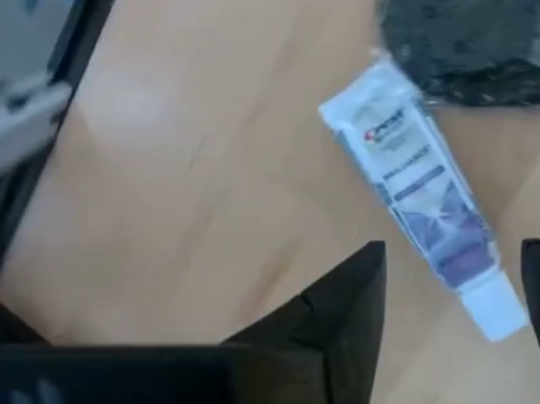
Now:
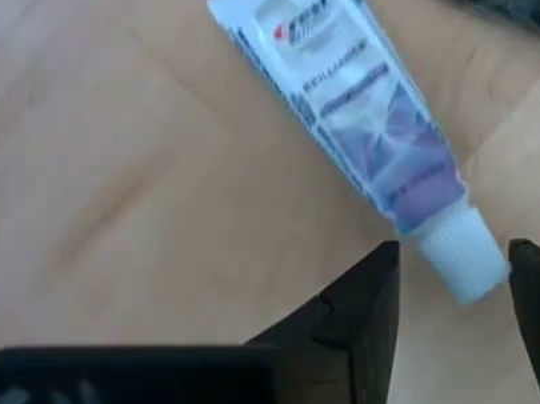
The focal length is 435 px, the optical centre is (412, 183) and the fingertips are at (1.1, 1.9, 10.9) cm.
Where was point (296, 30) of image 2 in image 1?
[380, 133]
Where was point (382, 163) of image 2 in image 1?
[435, 240]
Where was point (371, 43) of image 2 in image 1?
[432, 148]
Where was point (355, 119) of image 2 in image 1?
[418, 204]
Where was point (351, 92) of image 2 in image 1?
[416, 185]
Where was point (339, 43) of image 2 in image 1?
[409, 146]
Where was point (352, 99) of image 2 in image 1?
[417, 189]
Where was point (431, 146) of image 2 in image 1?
[471, 229]
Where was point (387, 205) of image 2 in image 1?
[439, 269]
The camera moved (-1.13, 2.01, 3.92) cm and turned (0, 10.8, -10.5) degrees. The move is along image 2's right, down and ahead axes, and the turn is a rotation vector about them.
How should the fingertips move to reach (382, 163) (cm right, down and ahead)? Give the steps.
Match in image 1: (435, 240)
Lens distortion: small
Corrected for the turn = (435, 240) rotated by (0, -10.8, 10.5) degrees = (342, 236)
Shift in y = 236 - 163 = 73 px
Pixels from centre = 236 - 183 = 53 px
Depth = (focal length * move down - pixels from centre * move ahead) / shift = (435 * 2.01 - 53 * 3.92) / 73 = (874.35 - 207.76) / 73 = 666.59 / 73 = 9.1 cm
Right of the camera = (x - centre x) * depth / focal length = (382 - 412) * 9.1 / 435 = -0.6 cm
Down from the camera = (y - centre y) * depth / focal length = (163 - 183) * 9.1 / 435 = -0.4 cm
Offset = (right, down, depth) - fingertips = (-0.6, -0.4, 9.1) - (1.1, 1.9, 10.9) = (-1.7, -2.3, -1.8) cm
Is that point where the fingertips would close? no
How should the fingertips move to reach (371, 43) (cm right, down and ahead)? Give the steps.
Match in image 1: (432, 148)
Lens distortion: small
Corrected for the turn = (432, 148) rotated by (0, -10.8, 10.5) degrees = (356, 144)
Shift in y = 144 - 43 = 101 px
Pixels from centre = 144 - 183 = -39 px
Depth = (focal length * move down - pixels from centre * move ahead) / shift = (435 * 2.01 - (-39) * 3.92) / 101 = (874.35 - (-152.88)) / 101 = 1027.23 / 101 = 10.2 cm
Right of the camera = (x - centre x) * depth / focal length = (371 - 412) * 10.2 / 435 = -1.0 cm
Down from the camera = (y - centre y) * depth / focal length = (43 - 183) * 10.2 / 435 = -3.3 cm
Offset = (right, down, depth) - fingertips = (-1.0, -3.3, 10.2) - (1.1, 1.9, 10.9) = (-2.1, -5.2, -0.7) cm
Is that point where the fingertips would close? no
